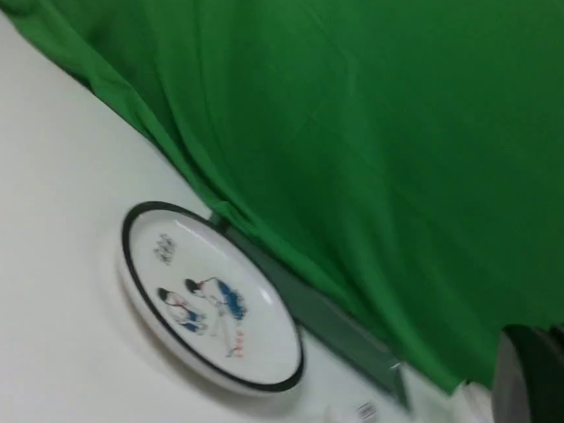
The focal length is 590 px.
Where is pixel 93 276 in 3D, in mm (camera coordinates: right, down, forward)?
(-129, 45, 416)

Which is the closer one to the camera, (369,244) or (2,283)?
(2,283)

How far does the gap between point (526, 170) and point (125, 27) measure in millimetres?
457

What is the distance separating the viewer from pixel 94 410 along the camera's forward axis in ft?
1.114

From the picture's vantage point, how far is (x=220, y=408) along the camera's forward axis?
418 millimetres

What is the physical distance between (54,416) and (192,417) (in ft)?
0.324

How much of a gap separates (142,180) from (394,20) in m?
0.300

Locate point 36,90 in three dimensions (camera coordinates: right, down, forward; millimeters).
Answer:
(-208, -103, 520)

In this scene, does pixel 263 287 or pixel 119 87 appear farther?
pixel 119 87

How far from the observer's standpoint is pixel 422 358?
73.6cm

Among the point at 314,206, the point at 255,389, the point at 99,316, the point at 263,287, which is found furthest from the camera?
the point at 314,206

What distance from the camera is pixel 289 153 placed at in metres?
0.655

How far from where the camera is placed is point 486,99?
24.70 inches

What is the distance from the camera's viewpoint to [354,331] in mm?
691

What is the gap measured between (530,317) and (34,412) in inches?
23.47

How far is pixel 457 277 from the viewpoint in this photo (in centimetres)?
70.2

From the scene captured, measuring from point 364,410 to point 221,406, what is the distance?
189 mm

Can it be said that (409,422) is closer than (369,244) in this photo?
Yes

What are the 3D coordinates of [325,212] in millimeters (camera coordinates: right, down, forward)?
(50, 1, 676)

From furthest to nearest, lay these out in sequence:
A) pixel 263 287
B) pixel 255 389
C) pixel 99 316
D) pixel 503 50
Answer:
pixel 503 50
pixel 263 287
pixel 255 389
pixel 99 316

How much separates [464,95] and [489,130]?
0.160 ft

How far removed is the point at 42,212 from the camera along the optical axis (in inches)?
16.57

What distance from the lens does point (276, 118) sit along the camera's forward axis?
2.107ft
